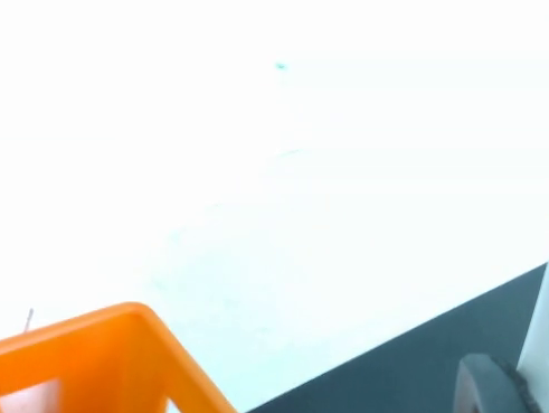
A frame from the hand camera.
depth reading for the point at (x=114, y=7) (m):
0.23
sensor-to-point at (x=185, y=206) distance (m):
0.30
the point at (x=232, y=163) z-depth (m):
0.31
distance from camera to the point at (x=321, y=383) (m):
0.50
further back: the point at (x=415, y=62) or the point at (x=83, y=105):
point at (x=415, y=62)
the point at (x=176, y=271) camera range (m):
0.32
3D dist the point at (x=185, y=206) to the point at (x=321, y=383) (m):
0.25
